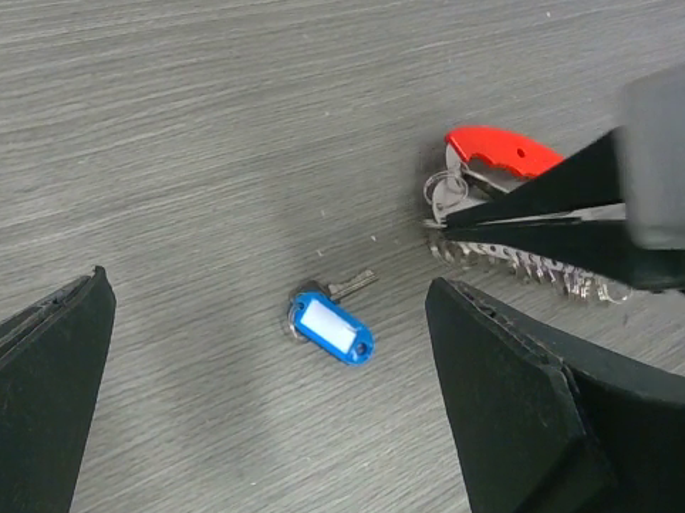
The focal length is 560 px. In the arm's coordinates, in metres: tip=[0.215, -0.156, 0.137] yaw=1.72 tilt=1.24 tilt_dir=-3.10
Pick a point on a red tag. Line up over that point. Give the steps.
Red tag: at (498, 148)
Going straight down, the gripper lands at: (192, 350)
Gap right in the image ≈ 0.174 m
Gap up in the image ≈ 0.123 m
Image right, in the arm's axes = (cos(yaw), sin(yaw)) = (cos(1.72), sin(1.72)) = (-0.149, 0.989)
Image up, in the arm's axes = (-sin(yaw), cos(yaw)) = (-0.989, -0.149)
Move = gap right × image right + gap up × image up = 0.174 × (-0.149, 0.989) + 0.123 × (-0.989, -0.149) = (-0.148, 0.154) m
Goal = tip + move = (0.215, -0.156) + (-0.148, 0.154) = (0.067, -0.002) m
Distance to move = √((-0.148)² + 0.154²) = 0.214 m
Lined up already (within 0.02 m)? 0.214 ≥ 0.02, so no
